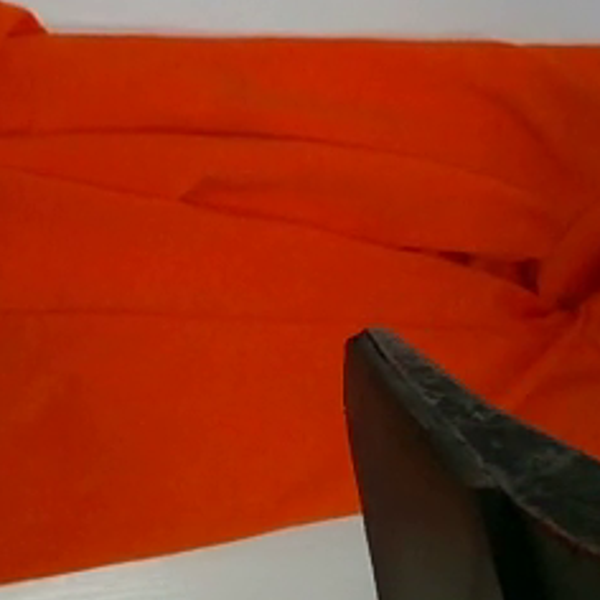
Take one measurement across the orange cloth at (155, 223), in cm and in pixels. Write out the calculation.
Actual size ≈ 16.8 cm
Opposite edges: (106, 562), (182, 39)
Size in the image = √((182 − 106)² + (562 − 39)²) = 528 px
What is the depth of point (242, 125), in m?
0.339
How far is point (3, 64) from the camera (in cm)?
28.3
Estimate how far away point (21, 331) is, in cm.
29.3
